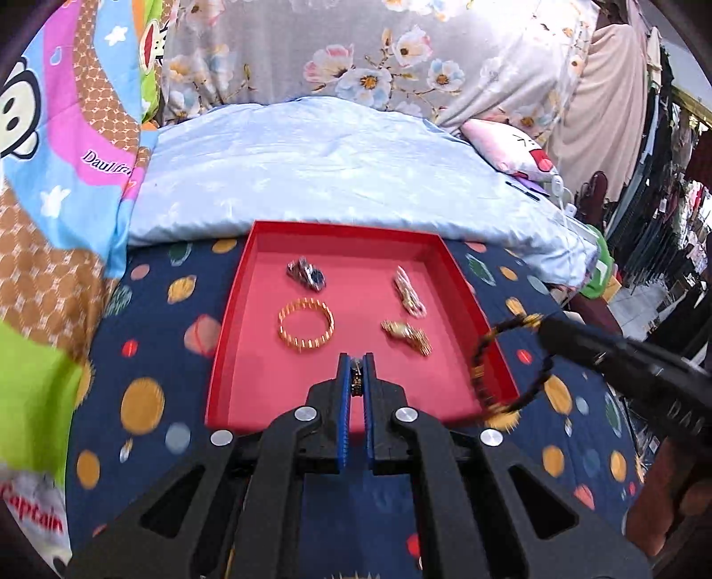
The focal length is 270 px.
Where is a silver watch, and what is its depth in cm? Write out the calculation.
Pixel: (306, 272)
Edges: (290, 262), (325, 286)
Apparent size = sqrt((325 - 290)**2 + (286 - 262)**2) = 42 px
Real size ~ 4.9 cm
Distance = focal length * real size / apparent size = 270 * 4.9 / 42 = 31.5 cm
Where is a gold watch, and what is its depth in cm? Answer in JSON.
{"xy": [407, 334], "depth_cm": 27.1}
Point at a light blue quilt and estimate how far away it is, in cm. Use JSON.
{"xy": [338, 169], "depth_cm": 49.2}
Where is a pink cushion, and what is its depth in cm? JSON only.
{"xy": [512, 145], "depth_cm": 82.6}
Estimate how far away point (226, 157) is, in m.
0.457
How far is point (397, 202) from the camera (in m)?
0.432
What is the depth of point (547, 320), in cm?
11.5
